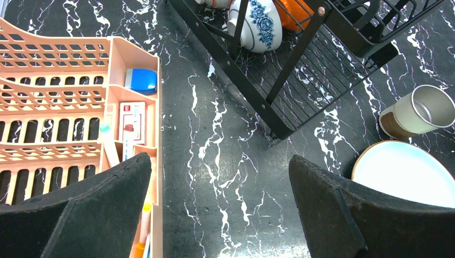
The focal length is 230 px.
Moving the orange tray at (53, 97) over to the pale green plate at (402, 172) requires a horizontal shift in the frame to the right.
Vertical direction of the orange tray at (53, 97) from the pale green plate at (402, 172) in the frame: up
